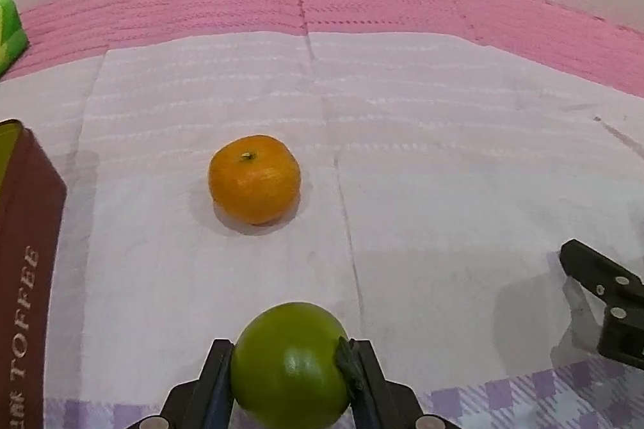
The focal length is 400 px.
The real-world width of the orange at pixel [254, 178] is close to 3.9 centimeters.
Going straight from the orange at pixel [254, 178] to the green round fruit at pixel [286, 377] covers 9.1 centimeters.
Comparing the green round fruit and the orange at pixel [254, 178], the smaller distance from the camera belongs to the green round fruit.
